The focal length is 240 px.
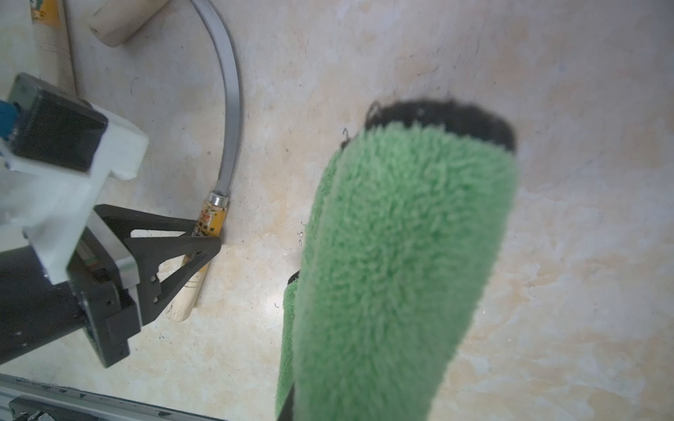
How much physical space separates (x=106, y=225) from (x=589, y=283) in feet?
1.060

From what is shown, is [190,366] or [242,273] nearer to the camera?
[242,273]

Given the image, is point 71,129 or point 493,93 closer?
point 71,129

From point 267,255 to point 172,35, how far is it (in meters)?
0.203

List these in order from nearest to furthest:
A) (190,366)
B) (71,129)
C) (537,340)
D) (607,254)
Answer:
(71,129), (607,254), (537,340), (190,366)

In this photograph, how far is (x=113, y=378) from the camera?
336 millimetres

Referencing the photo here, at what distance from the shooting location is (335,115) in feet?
0.608

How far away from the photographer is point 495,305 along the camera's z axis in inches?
7.03

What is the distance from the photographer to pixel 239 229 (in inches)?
9.09

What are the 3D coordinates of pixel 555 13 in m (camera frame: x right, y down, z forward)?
(0.131, -0.116, 0.140)

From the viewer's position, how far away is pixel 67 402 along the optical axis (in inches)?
14.22

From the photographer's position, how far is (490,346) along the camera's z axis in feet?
0.606

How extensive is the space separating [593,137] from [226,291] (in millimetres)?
314

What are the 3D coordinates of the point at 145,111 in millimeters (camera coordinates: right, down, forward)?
(-186, -104, 235)

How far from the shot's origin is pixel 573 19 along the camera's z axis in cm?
13.8

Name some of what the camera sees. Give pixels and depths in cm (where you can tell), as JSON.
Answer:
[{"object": "small sickle", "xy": [213, 215], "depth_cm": 21.6}, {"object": "green rag", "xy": [401, 255]}]

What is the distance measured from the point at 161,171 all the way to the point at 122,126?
14.0 centimetres

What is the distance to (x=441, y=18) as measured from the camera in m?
0.155
